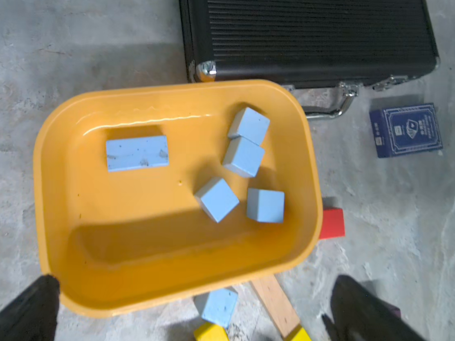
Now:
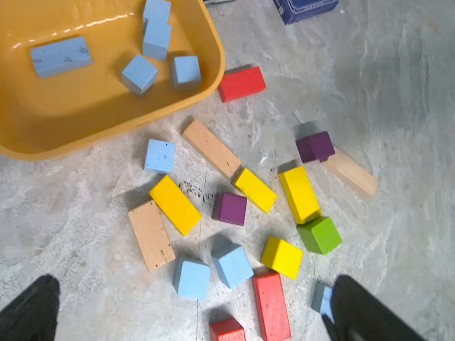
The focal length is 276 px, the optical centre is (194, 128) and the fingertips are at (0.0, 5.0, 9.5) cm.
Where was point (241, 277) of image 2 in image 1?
out of view
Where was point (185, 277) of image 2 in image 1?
out of view
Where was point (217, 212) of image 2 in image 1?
out of view
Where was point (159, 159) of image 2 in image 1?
[218, 311]
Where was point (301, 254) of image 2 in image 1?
out of view
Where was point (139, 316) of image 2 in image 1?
out of view
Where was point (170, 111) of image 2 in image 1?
[250, 279]
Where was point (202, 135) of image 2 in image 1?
[266, 281]
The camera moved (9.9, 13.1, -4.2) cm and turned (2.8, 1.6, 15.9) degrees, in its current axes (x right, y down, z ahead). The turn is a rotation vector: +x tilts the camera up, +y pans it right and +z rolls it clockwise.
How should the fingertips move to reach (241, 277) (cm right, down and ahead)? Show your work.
Match in image 1: out of view, so can't triangulate
Estimated depth ≈ 28.5 cm
Right of the camera ≈ 4.9 cm
Down from the camera ≈ 14.5 cm
From the fingertips = (right, down, depth) − fingertips = (4.9, 14.5, 28.5) − (0.0, 5.0, 9.5) = (4.9, 9.5, 19.0) cm
Is that point where the fingertips would close? no
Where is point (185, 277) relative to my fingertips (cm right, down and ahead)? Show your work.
Match in image 1: out of view, so can't triangulate
Estimated depth ≈ 27.4 cm
Right of the camera ≈ -0.8 cm
Down from the camera ≈ 13.9 cm
From the fingertips = (right, down, depth) − fingertips = (-0.8, 13.9, 27.4) − (0.0, 5.0, 9.5) = (-0.8, 8.9, 17.9) cm
Is that point where the fingertips would close? no
